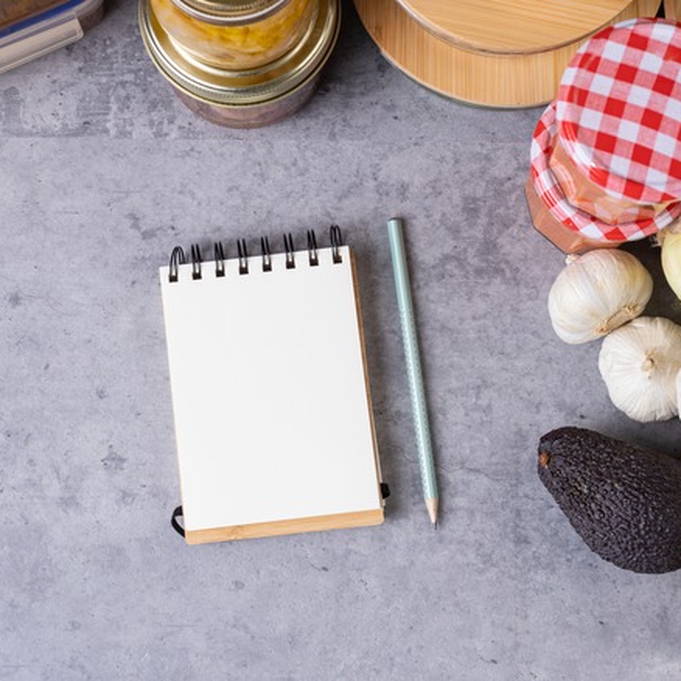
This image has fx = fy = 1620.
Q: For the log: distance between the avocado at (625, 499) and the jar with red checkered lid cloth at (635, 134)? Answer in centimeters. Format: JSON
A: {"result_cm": 19.9}
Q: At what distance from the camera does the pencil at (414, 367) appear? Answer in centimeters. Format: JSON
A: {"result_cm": 92.6}
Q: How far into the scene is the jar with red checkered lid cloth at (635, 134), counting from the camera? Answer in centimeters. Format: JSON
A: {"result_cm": 80.3}
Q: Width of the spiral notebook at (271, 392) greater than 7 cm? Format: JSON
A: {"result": true}
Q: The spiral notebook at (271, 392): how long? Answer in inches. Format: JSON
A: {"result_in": 6.5}
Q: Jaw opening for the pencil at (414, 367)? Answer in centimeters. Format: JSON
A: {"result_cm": 0.7}
